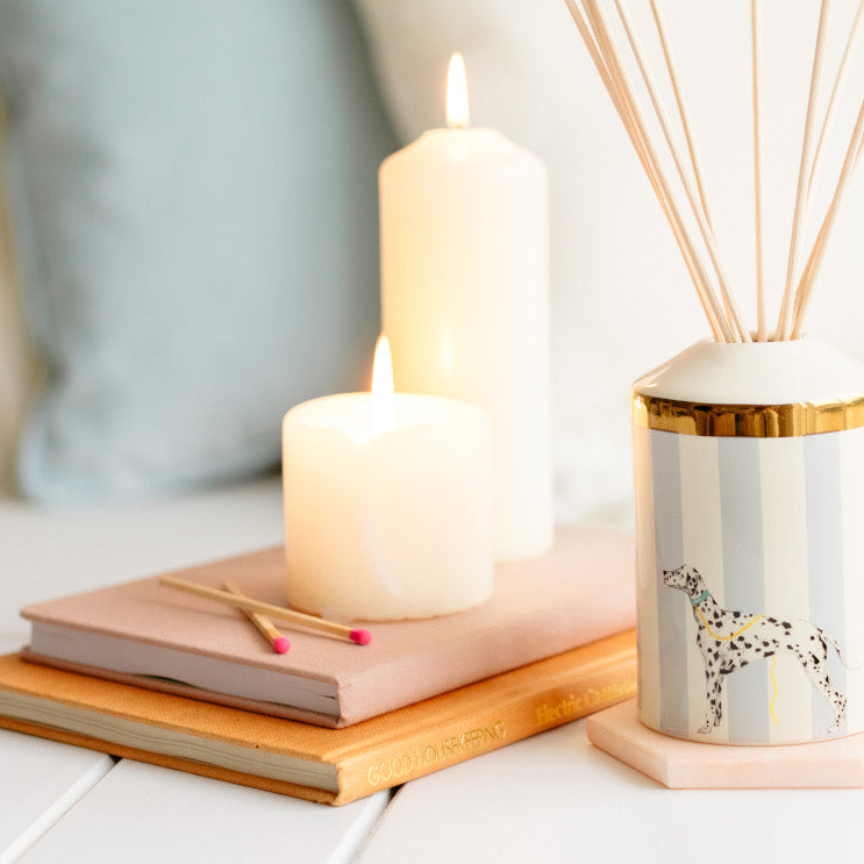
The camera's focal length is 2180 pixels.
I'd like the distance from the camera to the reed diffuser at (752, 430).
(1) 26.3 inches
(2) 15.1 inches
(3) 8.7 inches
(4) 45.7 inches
(1)
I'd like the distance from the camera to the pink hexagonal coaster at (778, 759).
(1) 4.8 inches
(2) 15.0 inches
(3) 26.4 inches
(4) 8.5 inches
(3)
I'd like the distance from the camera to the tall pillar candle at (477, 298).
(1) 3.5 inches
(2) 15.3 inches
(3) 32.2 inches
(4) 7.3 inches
(3)
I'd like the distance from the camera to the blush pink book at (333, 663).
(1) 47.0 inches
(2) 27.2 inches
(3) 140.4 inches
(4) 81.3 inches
(2)
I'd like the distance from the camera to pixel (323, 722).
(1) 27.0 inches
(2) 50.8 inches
(1)
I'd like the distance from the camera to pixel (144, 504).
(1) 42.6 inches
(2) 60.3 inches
(1)
